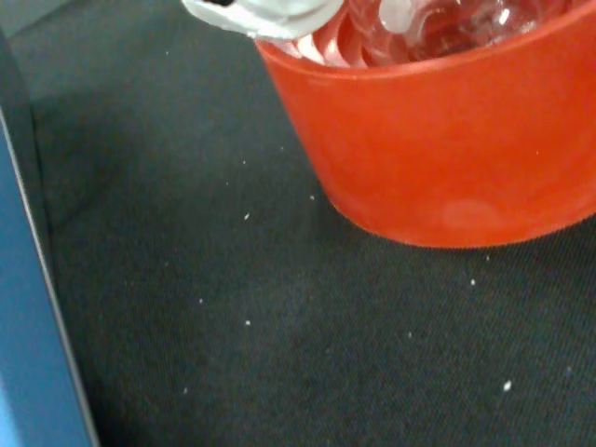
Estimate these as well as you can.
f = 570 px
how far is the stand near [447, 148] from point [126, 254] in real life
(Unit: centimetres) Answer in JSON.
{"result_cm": 10.4}
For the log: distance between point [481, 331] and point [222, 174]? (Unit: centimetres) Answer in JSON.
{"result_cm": 9.8}
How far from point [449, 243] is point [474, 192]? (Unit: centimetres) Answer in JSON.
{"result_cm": 1.8}
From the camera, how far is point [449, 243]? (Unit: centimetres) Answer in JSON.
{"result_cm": 13.1}
